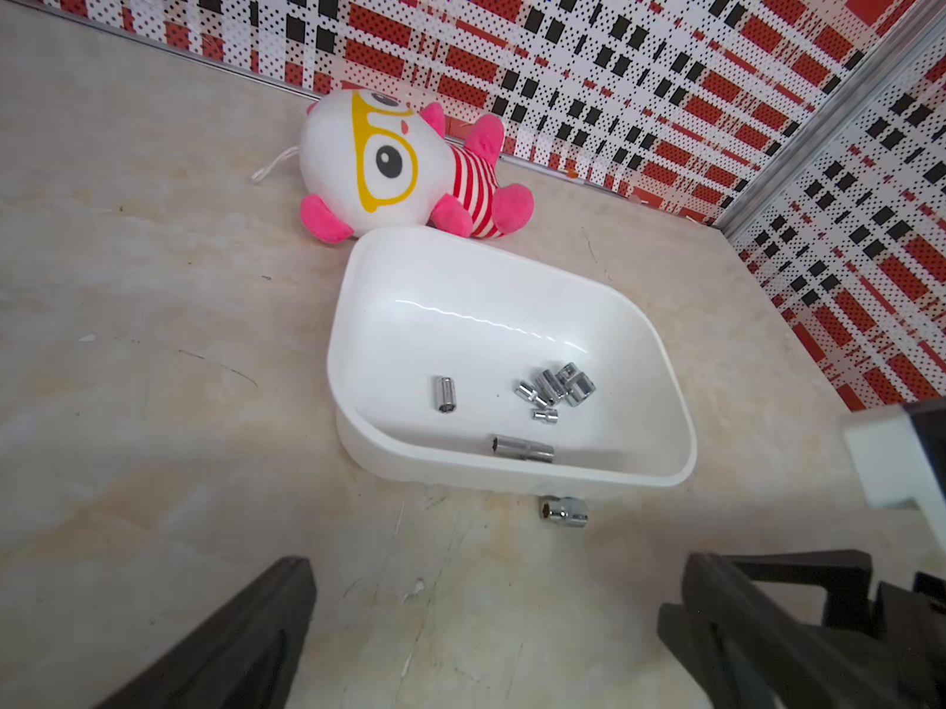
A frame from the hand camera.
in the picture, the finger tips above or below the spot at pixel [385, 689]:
above
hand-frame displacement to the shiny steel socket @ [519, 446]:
right: 0.02 m / down: 0.10 m / forward: 0.17 m
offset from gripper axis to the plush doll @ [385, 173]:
left: 0.08 m / up: 0.06 m
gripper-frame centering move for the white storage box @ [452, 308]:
left: 0.04 m / down: 0.03 m
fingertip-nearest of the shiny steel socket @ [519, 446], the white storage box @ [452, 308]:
the shiny steel socket
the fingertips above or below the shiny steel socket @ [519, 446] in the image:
below
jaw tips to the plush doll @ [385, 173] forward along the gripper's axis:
0.26 m
